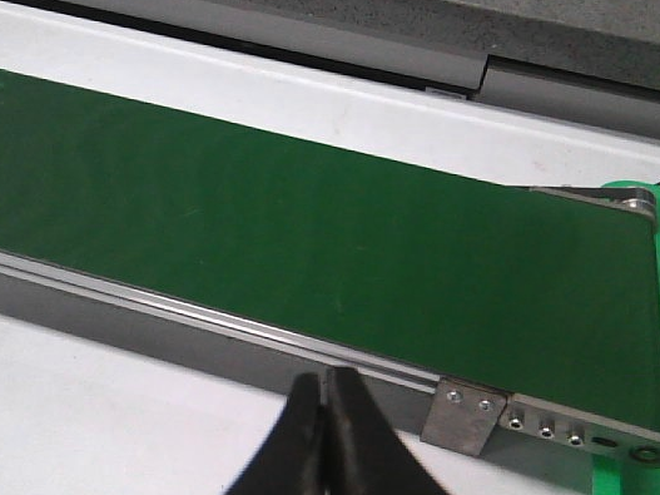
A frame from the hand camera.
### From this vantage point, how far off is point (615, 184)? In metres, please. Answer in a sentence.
Seen from the camera, point (615, 184) lies at a depth of 0.467 metres.

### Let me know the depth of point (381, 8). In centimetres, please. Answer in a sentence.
From where the picture was taken, point (381, 8) is about 50.1 centimetres away.

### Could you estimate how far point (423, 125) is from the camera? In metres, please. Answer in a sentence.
From the lens, point (423, 125) is about 0.534 metres away.

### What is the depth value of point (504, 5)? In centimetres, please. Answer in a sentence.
The camera sees point (504, 5) at a depth of 48.4 centimetres.

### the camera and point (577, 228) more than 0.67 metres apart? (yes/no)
no

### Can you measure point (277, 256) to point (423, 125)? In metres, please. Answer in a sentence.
Between point (277, 256) and point (423, 125), the distance is 0.248 metres.

